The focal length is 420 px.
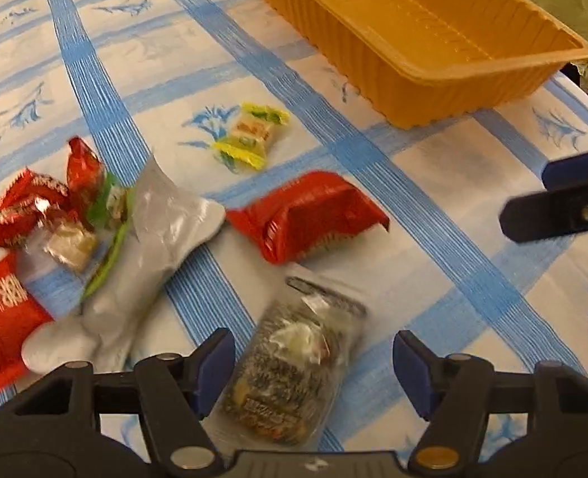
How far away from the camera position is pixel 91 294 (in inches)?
6.31

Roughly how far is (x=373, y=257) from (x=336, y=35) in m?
0.15

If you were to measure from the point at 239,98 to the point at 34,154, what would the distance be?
14.4 cm

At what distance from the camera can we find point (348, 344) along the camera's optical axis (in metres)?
0.16

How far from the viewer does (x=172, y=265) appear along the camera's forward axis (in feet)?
0.58

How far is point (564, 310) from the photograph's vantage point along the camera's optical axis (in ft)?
0.64

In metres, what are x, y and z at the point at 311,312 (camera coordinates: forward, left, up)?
(0.165, -0.007, -0.029)

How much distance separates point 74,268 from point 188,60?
18.8 cm

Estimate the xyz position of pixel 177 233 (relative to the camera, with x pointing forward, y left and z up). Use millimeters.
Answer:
(181, 52, 2)

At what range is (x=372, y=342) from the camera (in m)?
0.18

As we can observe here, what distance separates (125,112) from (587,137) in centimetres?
36.4

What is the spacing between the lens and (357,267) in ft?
0.66

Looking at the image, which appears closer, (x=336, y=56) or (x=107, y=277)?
(x=107, y=277)

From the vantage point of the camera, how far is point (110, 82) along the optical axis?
275 millimetres

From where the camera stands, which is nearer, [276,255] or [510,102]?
[276,255]

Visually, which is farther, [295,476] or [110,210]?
[110,210]

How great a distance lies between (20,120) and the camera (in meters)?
0.25
